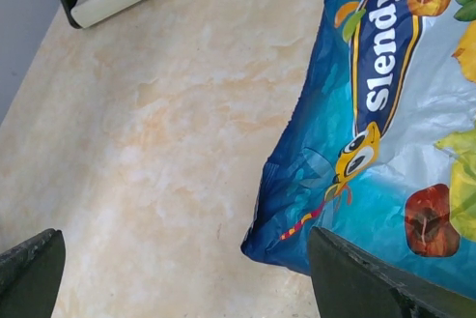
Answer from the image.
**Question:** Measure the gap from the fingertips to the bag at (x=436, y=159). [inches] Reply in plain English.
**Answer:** Straight-line range from the fingertips to the bag at (x=436, y=159): 4.1 in.

